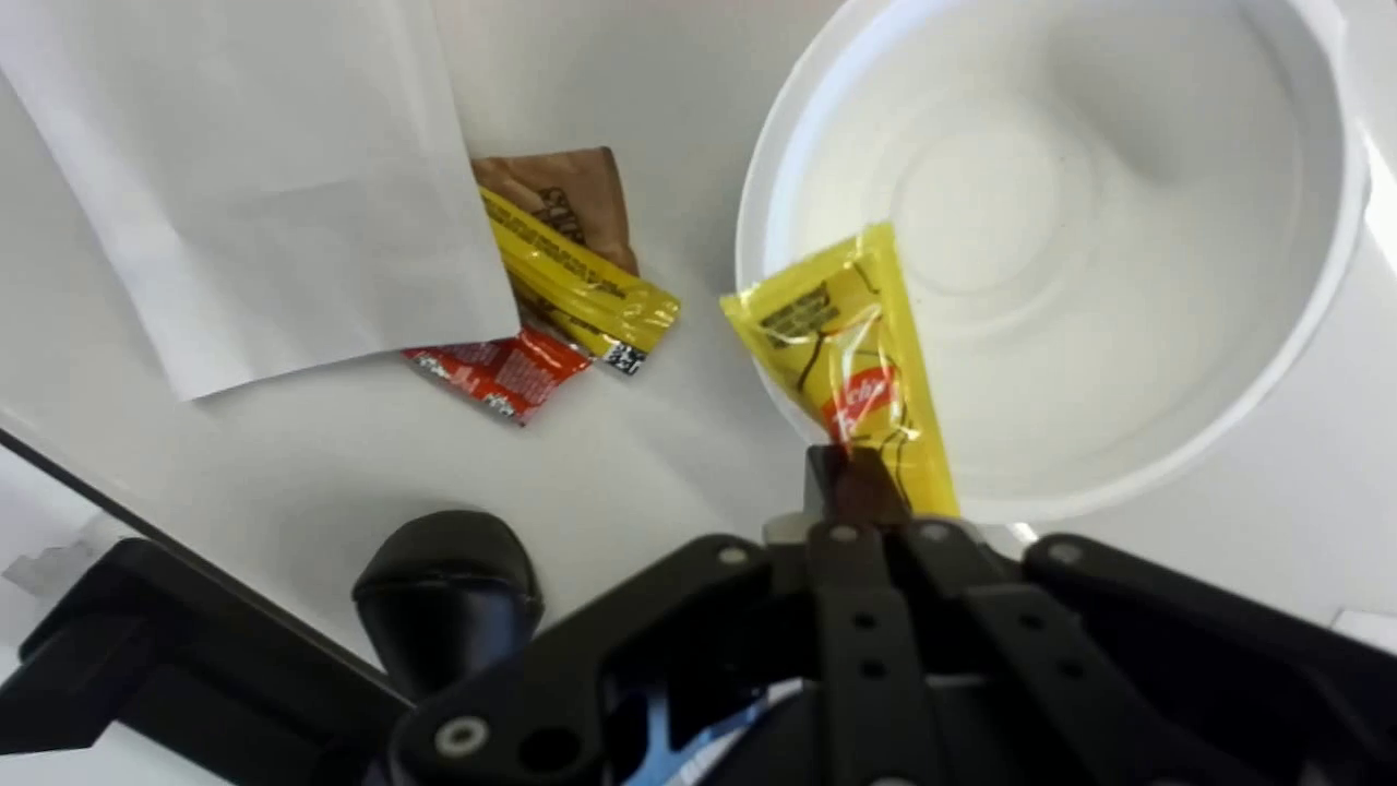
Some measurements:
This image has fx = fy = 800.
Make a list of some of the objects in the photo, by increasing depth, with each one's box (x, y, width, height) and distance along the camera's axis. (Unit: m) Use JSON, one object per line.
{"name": "brown sugar packet", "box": [471, 147, 167, 128], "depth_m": 0.224}
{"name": "white paper bag", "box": [0, 0, 518, 398], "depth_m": 0.225}
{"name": "black plastic object", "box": [354, 511, 190, 189], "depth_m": 0.238}
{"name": "red condiment packet", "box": [403, 320, 189, 106], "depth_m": 0.244}
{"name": "white plastic bowl", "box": [737, 0, 631, 523], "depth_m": 0.245}

